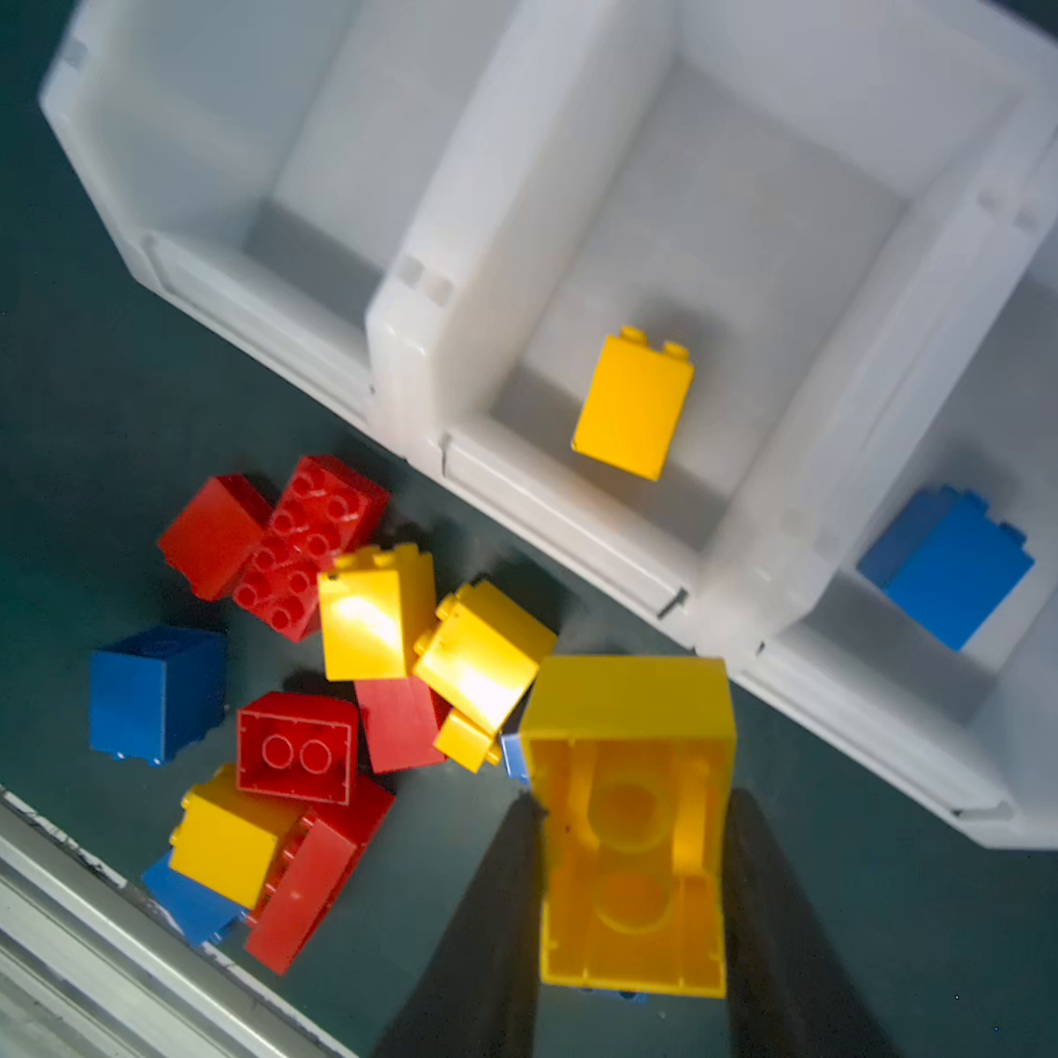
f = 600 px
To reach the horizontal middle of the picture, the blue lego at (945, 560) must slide left.
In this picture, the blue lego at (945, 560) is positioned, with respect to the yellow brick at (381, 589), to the right.
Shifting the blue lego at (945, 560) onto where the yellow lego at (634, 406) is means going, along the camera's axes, 4.1 inches to the left, 1.9 inches up and 0.2 inches forward.
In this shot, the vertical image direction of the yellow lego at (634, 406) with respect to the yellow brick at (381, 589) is up.
